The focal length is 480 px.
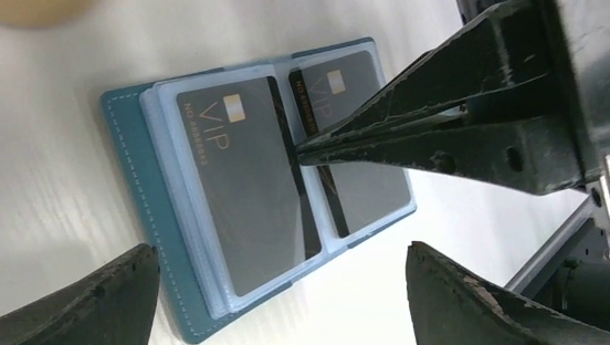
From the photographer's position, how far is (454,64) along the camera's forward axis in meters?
0.149

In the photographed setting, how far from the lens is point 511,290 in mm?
354

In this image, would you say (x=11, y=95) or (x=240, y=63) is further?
(x=240, y=63)

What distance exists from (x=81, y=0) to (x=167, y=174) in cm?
6.7

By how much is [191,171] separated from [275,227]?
46 millimetres

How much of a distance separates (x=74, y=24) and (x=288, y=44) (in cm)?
10.1

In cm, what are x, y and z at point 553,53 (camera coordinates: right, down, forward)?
(6.3, -3.0, 12.6)

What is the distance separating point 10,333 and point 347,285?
0.191 metres

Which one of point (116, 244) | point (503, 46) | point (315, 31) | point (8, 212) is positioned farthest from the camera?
point (315, 31)

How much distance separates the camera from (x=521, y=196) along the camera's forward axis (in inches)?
14.88

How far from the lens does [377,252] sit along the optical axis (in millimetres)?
268

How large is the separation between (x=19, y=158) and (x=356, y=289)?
0.171 meters

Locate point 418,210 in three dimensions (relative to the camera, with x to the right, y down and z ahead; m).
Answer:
(0.069, 0.024, 0.294)

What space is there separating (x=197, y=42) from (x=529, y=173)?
0.143 m

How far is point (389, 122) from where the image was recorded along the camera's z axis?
0.597 feet

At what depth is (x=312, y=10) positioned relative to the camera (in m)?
0.252

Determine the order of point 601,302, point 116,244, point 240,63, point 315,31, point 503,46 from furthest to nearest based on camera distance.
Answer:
point 601,302, point 315,31, point 240,63, point 116,244, point 503,46

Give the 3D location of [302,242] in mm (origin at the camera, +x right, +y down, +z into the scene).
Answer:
(-2, 32, 218)

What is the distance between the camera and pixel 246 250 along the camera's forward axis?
0.652 feet

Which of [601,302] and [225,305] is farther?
[601,302]

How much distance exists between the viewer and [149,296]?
13.5cm

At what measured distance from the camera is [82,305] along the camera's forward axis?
92mm
